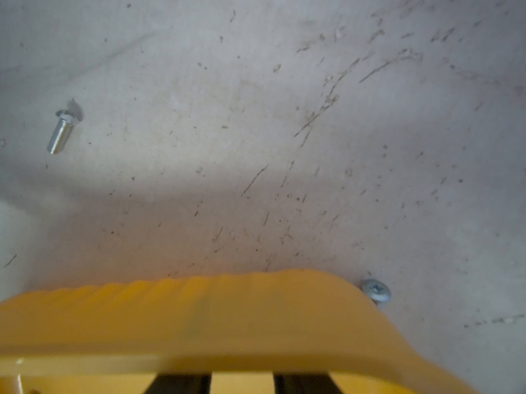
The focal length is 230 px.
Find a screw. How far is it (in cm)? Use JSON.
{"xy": [373, 288], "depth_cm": 11.5}
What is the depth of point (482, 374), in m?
0.116
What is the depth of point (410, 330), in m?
0.117
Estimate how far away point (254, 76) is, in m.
0.109
